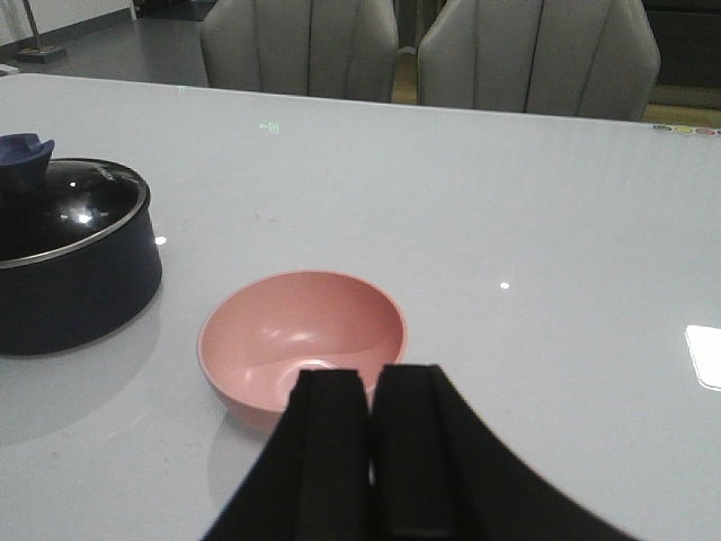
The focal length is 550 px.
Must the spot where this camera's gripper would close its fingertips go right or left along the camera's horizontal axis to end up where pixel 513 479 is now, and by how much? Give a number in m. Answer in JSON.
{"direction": "right", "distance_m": 0.018}

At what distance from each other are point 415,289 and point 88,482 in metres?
0.284

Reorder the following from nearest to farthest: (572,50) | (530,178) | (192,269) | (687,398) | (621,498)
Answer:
(621,498), (687,398), (192,269), (530,178), (572,50)

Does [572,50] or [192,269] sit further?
[572,50]

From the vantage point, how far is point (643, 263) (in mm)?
522

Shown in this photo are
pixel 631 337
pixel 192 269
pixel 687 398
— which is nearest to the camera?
pixel 687 398

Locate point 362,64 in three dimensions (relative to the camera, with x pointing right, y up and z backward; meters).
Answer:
(0.011, 0.436, -1.263)

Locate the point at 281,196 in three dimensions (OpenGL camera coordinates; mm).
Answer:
(-88, 69, -635)

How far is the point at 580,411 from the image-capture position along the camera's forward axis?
377 millimetres

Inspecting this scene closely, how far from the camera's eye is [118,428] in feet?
1.202

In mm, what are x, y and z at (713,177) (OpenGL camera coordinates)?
(425, 95, -668)

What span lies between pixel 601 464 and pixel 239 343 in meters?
0.245

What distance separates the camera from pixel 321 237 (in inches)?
22.10

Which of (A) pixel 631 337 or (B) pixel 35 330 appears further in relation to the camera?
(A) pixel 631 337

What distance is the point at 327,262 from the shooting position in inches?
20.68

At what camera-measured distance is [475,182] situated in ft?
2.175

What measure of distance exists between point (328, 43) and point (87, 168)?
96.6cm

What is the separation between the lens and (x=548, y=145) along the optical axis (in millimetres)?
748

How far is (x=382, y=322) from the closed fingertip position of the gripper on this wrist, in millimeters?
269

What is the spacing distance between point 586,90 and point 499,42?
0.207 m

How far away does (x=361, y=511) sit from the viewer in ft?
0.235

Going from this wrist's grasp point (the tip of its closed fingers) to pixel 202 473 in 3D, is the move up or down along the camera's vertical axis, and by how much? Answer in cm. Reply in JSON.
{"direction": "down", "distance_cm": 9.9}

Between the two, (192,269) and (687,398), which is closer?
(687,398)

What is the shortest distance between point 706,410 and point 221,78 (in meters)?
1.237

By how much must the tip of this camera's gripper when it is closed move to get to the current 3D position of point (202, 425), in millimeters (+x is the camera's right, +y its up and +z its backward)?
(-105, -79, -251)

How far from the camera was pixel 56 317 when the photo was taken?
15.90 inches

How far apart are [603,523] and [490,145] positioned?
0.725 m
